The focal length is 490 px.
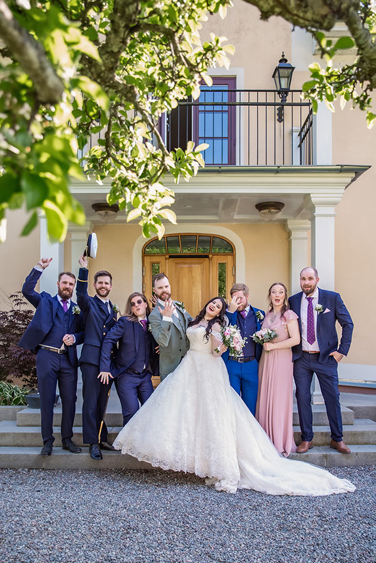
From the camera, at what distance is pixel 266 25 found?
30.8 feet

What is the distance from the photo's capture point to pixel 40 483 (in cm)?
491

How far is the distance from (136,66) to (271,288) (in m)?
2.83

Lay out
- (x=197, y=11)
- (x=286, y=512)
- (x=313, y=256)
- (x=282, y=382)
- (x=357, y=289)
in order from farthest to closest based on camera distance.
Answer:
(x=357, y=289) > (x=313, y=256) > (x=282, y=382) > (x=286, y=512) > (x=197, y=11)

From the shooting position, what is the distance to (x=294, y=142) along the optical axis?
8.80m

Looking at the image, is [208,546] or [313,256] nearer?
[208,546]

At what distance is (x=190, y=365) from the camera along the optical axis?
506cm

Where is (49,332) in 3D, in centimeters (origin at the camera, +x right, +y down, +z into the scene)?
(-151, 56, 532)

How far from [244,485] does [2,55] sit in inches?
158

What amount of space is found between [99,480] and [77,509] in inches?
30.8

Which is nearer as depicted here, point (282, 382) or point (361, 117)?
point (282, 382)

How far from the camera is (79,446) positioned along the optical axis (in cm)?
568

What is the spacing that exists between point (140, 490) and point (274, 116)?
6.92 meters

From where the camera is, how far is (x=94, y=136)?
356 inches

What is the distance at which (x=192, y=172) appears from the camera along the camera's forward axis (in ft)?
12.1

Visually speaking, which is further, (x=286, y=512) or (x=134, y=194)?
(x=286, y=512)

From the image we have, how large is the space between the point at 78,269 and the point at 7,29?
6.89 m

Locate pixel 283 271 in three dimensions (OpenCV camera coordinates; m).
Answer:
(1.79, -0.18, 9.16)

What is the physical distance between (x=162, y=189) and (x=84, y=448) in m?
3.60

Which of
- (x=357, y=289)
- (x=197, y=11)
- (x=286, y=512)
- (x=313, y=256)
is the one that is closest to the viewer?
(x=197, y=11)

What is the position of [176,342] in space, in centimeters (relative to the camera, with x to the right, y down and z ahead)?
(-13, 67, 534)

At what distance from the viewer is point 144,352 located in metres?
5.35

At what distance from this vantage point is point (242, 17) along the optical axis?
9.42 metres
